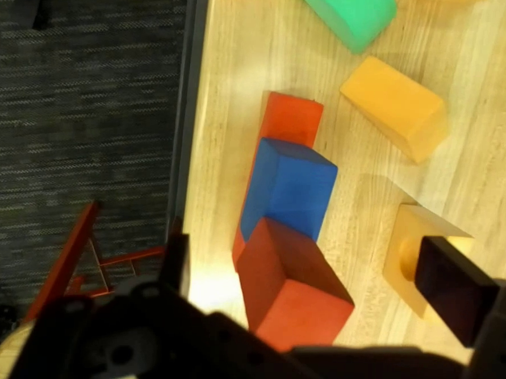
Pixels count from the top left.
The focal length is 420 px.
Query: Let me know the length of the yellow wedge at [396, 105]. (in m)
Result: 0.096 metres.
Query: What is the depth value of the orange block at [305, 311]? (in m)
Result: 0.187 metres.
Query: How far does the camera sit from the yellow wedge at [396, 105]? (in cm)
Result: 31.4 centimetres.
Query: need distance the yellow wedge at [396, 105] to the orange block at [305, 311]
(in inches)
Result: 7.9 inches.
